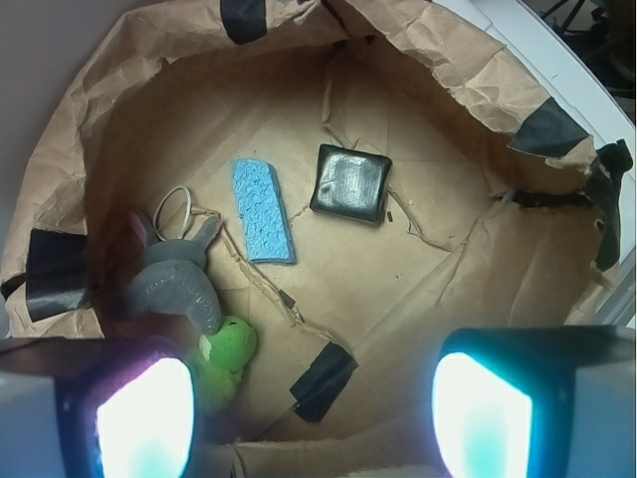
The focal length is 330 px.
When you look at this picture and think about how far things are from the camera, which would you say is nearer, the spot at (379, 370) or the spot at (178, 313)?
The spot at (178, 313)
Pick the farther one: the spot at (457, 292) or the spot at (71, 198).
The spot at (457, 292)
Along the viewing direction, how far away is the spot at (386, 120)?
221 millimeters
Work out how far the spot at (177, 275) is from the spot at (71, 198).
65 millimeters
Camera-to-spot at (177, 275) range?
180 millimeters
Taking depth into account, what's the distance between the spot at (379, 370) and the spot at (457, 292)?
73 millimeters
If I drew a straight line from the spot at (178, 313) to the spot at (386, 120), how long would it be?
180 millimeters
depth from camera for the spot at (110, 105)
139 millimeters
